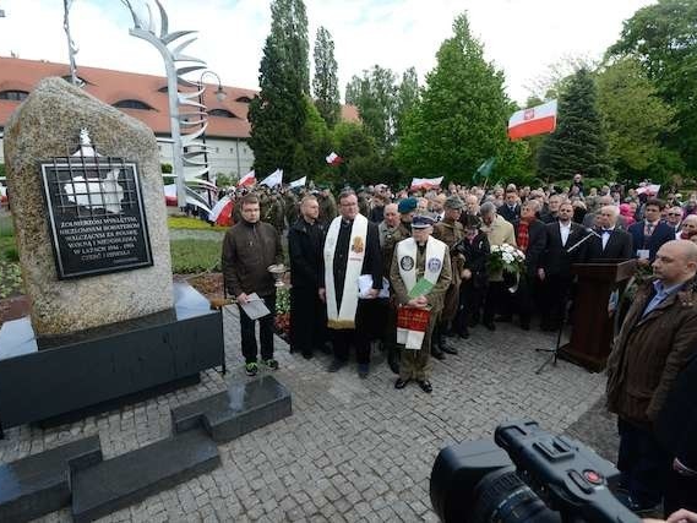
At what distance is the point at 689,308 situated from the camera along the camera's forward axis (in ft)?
9.03

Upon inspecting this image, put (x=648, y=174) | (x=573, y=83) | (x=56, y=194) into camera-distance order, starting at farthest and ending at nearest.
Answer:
(x=648, y=174)
(x=573, y=83)
(x=56, y=194)

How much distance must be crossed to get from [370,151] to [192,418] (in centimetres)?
2847

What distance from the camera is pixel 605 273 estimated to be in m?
4.83

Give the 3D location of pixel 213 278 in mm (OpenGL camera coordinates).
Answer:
(-3080, -388, -9249)

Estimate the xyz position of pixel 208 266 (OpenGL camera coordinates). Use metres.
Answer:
(-3.42, -0.12, -9.90)

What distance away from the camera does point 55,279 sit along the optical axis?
3.81m

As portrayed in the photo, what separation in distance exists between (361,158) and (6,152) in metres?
26.9

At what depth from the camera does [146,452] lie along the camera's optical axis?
11.3ft

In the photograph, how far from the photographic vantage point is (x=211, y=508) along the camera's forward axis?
3.02m

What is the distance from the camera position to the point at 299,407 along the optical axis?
14.2ft

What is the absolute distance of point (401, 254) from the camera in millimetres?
4704

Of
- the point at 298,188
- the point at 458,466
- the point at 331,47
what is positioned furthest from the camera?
the point at 331,47

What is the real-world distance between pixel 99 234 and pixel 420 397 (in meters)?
3.75

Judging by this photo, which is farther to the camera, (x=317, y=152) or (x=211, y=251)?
(x=317, y=152)

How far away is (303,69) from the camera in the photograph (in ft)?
121

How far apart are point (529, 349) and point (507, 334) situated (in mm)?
549

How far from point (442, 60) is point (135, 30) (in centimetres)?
1860

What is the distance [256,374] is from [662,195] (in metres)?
29.0

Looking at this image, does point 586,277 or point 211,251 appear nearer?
point 586,277

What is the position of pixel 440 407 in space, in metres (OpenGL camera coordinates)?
(0.96, -1.53, -4.34)

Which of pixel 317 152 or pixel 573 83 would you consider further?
pixel 317 152

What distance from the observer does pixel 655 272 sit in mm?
2921
